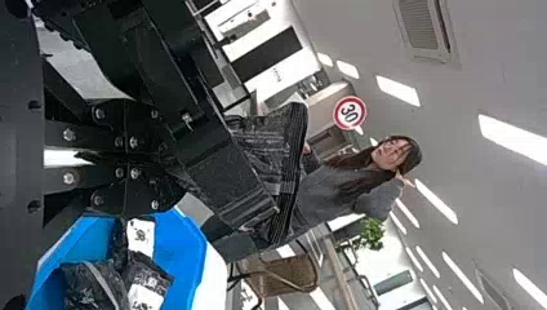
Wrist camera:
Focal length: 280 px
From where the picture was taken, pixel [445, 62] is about 272 cm away.
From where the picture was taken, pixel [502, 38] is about 206 cm away.
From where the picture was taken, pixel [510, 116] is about 234 cm away.
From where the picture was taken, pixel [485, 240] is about 371 cm away.
